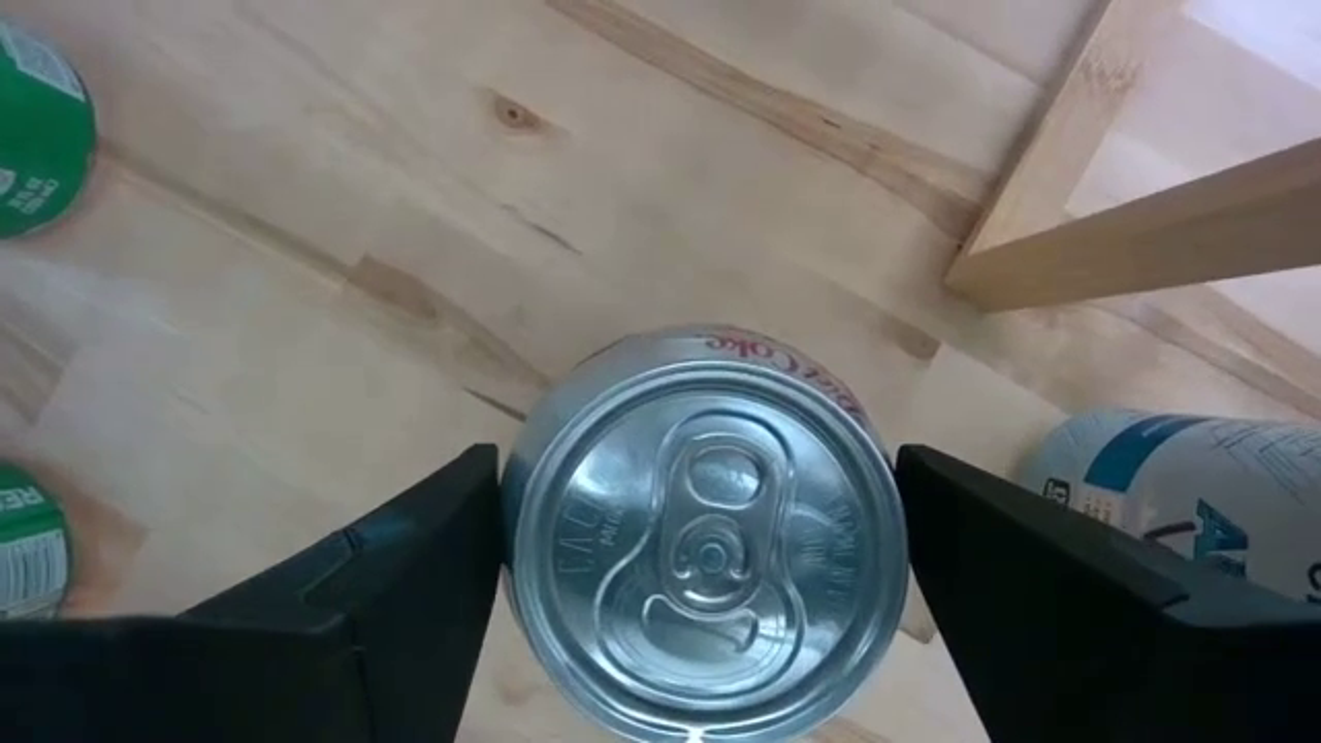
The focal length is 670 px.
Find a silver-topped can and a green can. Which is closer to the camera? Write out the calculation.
Silver-topped can: at (709, 550), depth ≈ 9.5 cm
Green can: at (48, 116), depth ≈ 18.3 cm
Compare the depths: 9.5 < 18.3
Closer: silver-topped can
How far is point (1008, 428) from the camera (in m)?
0.208
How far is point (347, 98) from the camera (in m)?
0.198
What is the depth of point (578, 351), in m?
0.203
